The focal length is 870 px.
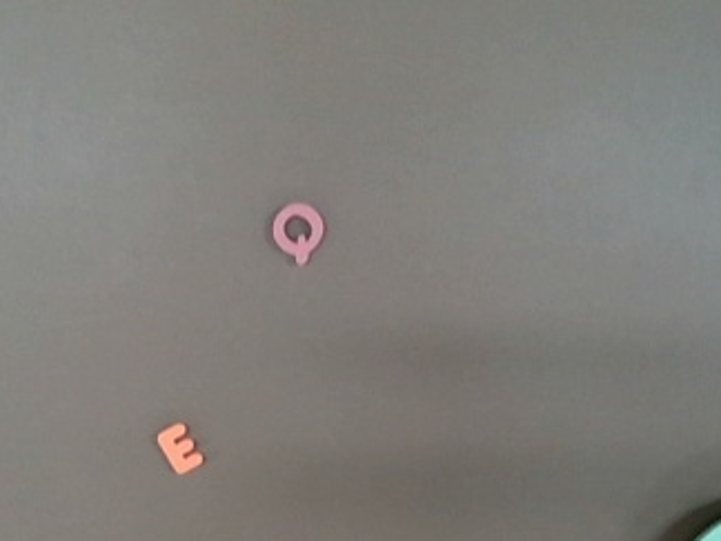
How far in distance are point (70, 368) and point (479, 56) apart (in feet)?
1.108

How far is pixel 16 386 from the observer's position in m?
0.552

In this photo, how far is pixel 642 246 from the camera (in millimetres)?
618

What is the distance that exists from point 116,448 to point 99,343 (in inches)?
2.87

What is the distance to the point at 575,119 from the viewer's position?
605 millimetres

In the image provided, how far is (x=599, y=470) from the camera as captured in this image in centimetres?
62.3

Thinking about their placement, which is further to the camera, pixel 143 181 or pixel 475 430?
pixel 475 430

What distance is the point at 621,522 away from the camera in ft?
2.061

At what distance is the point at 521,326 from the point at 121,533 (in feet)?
1.023

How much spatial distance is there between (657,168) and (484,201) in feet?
0.397

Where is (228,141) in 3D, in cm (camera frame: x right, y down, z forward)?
(-8.7, -8.2, 56.8)

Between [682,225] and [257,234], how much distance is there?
29.1 centimetres

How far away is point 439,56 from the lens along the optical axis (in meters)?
0.588

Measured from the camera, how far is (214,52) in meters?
0.563

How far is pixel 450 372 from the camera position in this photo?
1.969 feet

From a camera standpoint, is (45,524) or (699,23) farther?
(699,23)

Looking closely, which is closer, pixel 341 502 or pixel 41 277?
pixel 41 277

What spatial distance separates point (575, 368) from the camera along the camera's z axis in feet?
2.019

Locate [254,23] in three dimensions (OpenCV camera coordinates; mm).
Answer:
(-69, -155, 567)

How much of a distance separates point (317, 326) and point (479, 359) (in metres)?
0.115

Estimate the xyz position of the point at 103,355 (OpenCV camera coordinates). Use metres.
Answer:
(-0.172, 0.056, 0.561)
